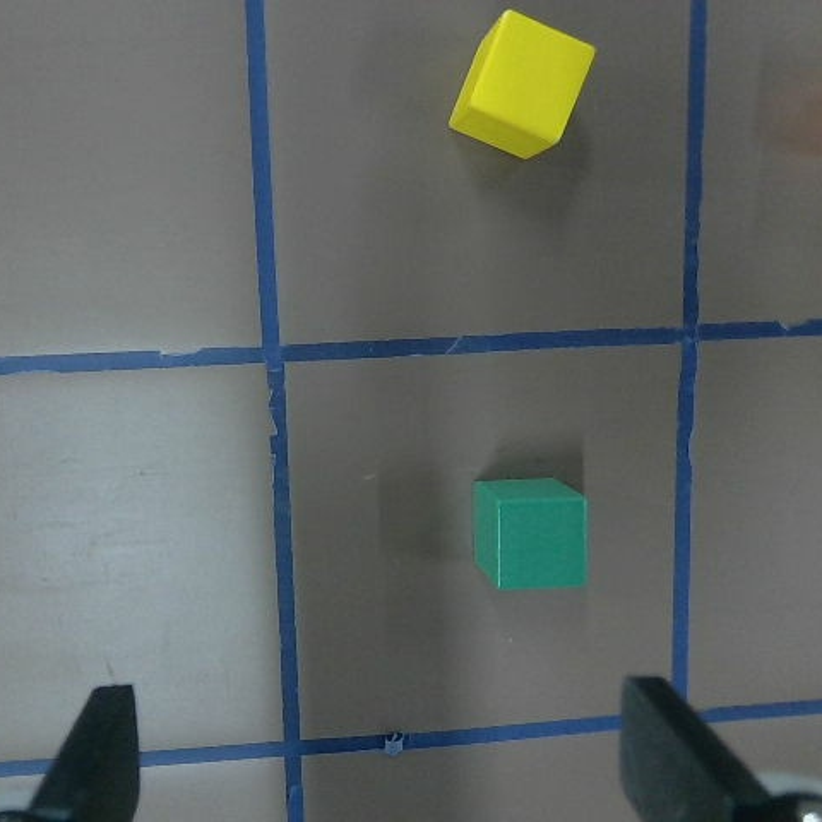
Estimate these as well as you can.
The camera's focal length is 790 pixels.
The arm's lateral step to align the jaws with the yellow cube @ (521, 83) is 88 millimetres right.
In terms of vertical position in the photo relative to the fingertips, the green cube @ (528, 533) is further up.
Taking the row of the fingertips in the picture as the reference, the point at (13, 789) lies below it.
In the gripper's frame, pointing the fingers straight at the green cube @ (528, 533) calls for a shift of 99 millimetres right and 34 millimetres down.
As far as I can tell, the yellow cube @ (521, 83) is 386 millimetres from the camera.
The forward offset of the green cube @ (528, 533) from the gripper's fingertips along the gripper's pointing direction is 254 millimetres.
